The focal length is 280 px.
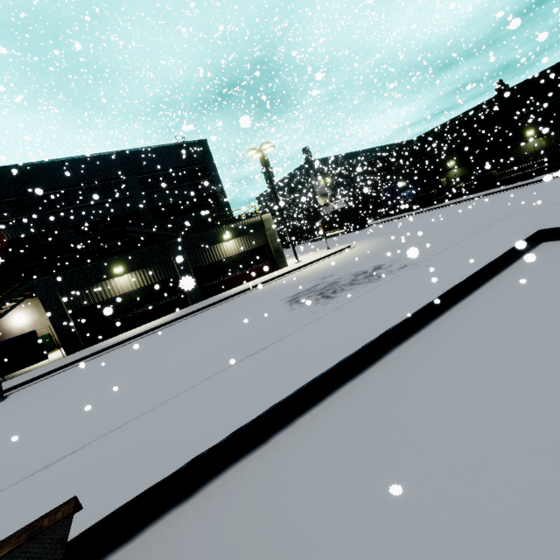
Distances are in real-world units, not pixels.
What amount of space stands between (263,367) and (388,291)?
4.57 m

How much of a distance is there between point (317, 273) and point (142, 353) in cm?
1056

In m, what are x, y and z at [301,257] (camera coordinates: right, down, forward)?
(2.14, -2.23, 28.00)

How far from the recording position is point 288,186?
207 ft

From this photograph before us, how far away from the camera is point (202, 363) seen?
8.66 metres

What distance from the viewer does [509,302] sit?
6.41 meters

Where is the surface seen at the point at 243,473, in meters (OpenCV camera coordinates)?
(-0.53, 2.84, 4.11)

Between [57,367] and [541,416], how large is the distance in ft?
61.5

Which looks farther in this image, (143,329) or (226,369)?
(143,329)

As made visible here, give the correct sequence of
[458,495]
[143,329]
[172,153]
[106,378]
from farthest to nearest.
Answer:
[172,153]
[143,329]
[106,378]
[458,495]

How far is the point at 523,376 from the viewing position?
4.13m

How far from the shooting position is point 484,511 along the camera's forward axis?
2670mm

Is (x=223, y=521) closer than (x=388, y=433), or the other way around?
(x=223, y=521)

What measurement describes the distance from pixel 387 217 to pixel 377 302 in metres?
41.0

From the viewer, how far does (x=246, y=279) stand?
23.3 metres

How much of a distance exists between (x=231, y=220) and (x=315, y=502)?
93.4ft

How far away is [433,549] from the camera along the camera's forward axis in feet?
8.27

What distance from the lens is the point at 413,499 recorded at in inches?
117

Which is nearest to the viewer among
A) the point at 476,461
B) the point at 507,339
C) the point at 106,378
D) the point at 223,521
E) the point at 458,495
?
the point at 458,495

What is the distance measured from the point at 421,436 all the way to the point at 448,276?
5745 millimetres

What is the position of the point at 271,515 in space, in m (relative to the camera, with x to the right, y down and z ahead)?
(-0.10, 2.82, 3.34)

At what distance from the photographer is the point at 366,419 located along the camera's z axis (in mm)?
4352

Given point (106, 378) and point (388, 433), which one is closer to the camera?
point (388, 433)
